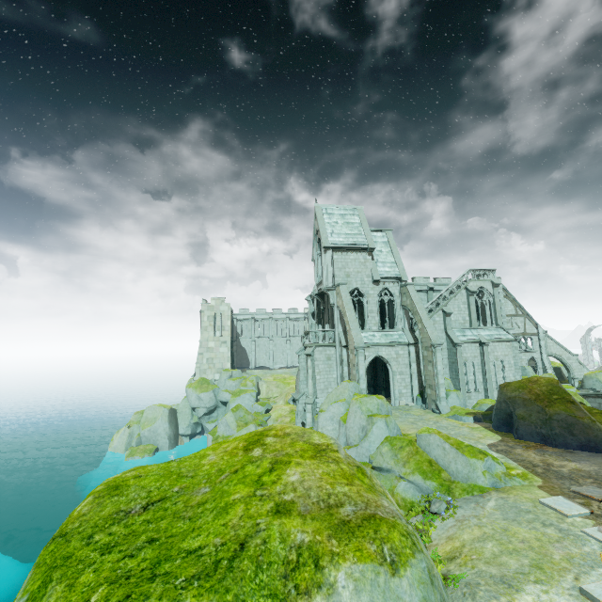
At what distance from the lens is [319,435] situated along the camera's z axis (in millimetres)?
2391

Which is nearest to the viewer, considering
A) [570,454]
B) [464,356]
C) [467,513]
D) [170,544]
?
[170,544]

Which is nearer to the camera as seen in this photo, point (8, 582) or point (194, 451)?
point (8, 582)

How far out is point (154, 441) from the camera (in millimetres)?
40594

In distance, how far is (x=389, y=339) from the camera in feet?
96.5

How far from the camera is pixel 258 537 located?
58.6 inches

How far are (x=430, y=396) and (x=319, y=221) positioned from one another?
64.8 feet

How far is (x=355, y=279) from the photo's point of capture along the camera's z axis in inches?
1199

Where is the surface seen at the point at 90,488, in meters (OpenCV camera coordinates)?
(-25.32, 22.60, 36.25)

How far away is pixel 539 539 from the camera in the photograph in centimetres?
885

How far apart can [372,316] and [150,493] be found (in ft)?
96.6

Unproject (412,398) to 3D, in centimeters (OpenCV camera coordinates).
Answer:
(1069, 933, 2886)

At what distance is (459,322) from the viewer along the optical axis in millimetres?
32625

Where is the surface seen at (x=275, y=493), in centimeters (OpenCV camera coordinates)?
(-15, 112, 175)

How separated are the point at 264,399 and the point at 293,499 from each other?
4441cm

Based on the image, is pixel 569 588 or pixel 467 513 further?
pixel 467 513

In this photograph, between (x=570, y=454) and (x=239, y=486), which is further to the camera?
(x=570, y=454)

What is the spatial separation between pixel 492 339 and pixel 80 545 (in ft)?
121

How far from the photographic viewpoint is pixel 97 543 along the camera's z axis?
158 centimetres

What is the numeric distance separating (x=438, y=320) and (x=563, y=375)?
2354cm

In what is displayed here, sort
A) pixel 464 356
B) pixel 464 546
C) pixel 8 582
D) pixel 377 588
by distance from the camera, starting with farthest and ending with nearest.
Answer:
pixel 464 356 → pixel 8 582 → pixel 464 546 → pixel 377 588

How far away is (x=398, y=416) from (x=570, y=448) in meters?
10.7

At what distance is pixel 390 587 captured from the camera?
1360 mm
